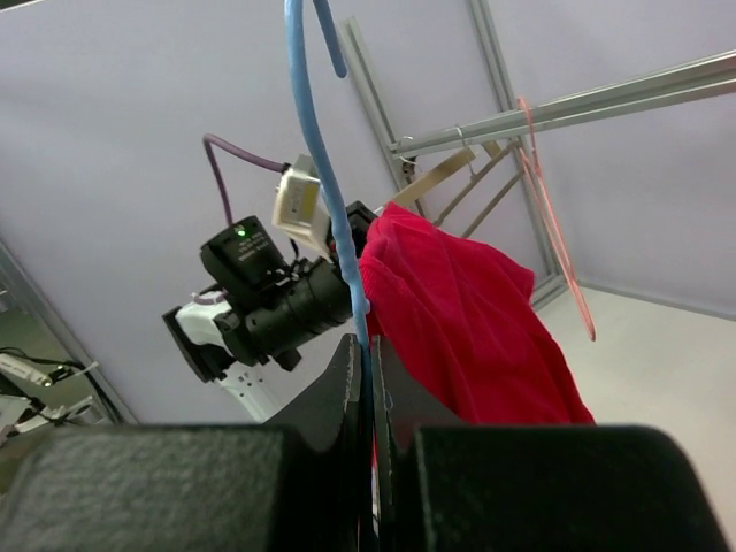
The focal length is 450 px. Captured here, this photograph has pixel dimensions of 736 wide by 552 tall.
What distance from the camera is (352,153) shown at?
859 millimetres

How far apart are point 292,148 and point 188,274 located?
29.9 centimetres

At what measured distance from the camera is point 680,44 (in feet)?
2.234

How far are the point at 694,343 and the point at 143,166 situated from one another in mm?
999

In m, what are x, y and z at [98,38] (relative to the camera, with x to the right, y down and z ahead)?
(-0.424, -0.375, 0.688)

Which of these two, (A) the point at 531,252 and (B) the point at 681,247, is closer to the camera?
(B) the point at 681,247

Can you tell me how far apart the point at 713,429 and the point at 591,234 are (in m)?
0.505

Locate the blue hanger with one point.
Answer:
(332, 193)

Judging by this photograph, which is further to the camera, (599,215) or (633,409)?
(599,215)

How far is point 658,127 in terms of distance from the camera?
30.22 inches

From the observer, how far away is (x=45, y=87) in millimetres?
678

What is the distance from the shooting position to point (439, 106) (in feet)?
3.142

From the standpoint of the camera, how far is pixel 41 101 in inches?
26.82

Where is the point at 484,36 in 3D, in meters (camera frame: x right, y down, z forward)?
(0.244, -0.532, 0.971)

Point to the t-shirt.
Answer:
(466, 316)

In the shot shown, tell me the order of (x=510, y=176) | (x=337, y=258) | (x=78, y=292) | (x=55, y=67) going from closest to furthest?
(x=337, y=258), (x=55, y=67), (x=78, y=292), (x=510, y=176)

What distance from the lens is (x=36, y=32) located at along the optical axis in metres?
0.660

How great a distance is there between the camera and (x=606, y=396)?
0.756 meters

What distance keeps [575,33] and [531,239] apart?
47.6cm
